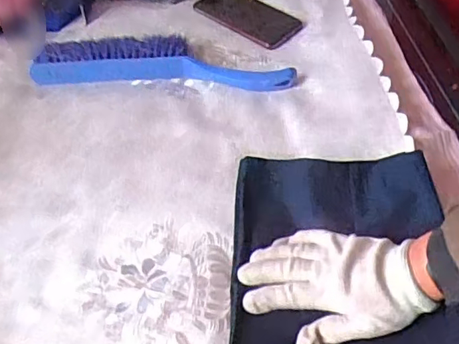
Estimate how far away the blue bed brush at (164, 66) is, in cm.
71.8
